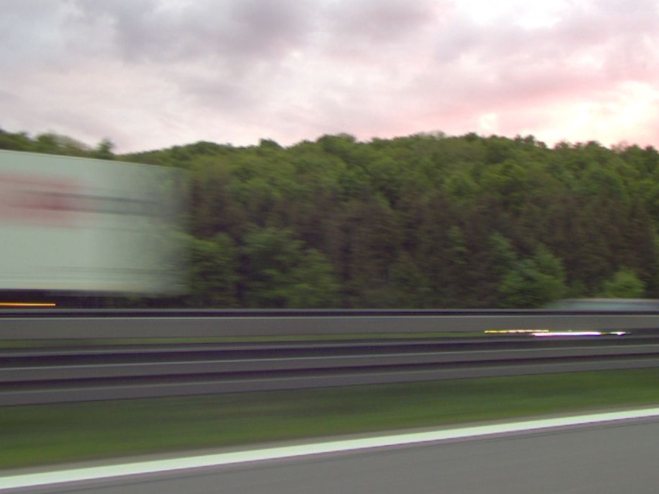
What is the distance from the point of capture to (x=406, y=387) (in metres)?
9.21

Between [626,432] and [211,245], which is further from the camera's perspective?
[211,245]

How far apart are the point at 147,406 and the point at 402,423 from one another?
2784 millimetres

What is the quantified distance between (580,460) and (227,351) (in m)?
4.43

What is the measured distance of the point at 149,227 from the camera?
15.9 meters

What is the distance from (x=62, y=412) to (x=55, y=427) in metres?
1.70

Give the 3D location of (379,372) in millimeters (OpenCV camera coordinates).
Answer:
(535, 1340, 8525)

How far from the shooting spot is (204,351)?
9344 millimetres

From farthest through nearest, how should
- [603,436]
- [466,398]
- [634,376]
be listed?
[634,376] > [466,398] > [603,436]

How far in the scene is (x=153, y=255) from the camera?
15996 mm

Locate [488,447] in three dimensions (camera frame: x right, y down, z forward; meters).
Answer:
(1.49, 1.83, 7.30)

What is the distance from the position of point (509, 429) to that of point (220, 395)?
10.4ft

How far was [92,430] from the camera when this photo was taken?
6.78 metres

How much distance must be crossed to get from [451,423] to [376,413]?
0.83 meters

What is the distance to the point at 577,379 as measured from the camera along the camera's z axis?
1131cm

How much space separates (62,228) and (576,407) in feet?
33.1

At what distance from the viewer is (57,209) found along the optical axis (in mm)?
14817

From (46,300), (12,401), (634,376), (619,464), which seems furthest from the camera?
(46,300)

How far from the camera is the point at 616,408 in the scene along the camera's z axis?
999 cm

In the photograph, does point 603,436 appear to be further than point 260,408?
No

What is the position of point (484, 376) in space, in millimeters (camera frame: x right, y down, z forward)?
(1855, 1521, 9385)

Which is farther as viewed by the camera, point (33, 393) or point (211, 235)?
point (211, 235)

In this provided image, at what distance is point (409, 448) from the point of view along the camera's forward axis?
7176mm
